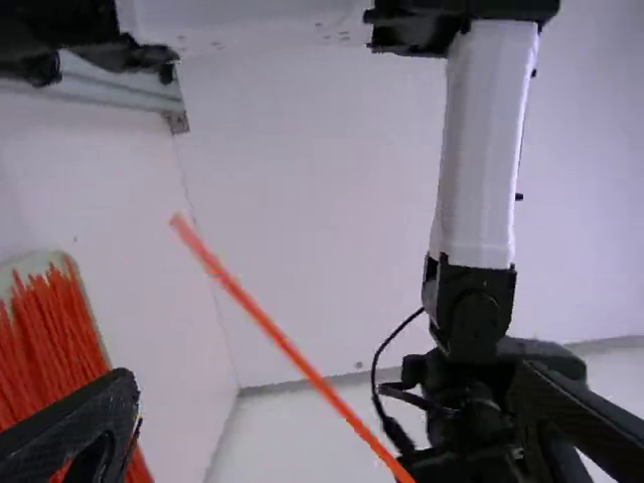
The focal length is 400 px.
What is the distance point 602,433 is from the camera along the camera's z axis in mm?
66

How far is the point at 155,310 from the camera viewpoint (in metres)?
0.639

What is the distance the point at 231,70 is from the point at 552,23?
62.2 centimetres

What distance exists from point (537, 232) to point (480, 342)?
2.127 feet

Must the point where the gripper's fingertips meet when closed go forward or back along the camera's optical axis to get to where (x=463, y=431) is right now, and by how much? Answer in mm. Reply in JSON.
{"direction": "forward", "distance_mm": 169}

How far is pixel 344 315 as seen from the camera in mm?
910

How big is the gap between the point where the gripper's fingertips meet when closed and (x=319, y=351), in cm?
86.9

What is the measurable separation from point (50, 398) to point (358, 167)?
63.5 cm

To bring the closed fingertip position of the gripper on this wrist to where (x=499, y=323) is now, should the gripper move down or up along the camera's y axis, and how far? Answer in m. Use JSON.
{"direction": "down", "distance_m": 0.024}

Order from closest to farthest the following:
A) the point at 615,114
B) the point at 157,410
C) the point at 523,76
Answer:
the point at 523,76, the point at 157,410, the point at 615,114

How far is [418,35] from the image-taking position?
31.0 cm

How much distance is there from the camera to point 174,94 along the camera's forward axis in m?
0.758

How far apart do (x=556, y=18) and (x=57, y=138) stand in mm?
862

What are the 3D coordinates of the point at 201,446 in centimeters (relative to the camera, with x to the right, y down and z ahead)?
(-22.6, 37.1, 72.6)

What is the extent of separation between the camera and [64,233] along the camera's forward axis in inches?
18.22

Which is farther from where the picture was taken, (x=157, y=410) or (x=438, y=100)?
(x=438, y=100)

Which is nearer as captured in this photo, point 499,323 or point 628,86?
point 499,323

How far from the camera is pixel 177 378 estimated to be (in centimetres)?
67.7

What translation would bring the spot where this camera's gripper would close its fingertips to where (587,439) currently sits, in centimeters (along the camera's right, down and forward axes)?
(4.6, 0.0, -2.5)

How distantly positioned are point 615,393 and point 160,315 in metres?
0.861

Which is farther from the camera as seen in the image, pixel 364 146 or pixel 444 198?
pixel 364 146

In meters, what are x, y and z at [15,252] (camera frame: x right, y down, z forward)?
(-0.309, 0.006, 0.392)

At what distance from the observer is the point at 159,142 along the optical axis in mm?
744

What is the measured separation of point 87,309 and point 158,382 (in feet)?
0.654

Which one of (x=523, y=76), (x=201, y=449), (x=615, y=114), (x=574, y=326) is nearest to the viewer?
(x=523, y=76)

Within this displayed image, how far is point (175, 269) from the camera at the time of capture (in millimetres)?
731

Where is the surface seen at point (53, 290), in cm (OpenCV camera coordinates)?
(-29.6, 4.8, 42.9)
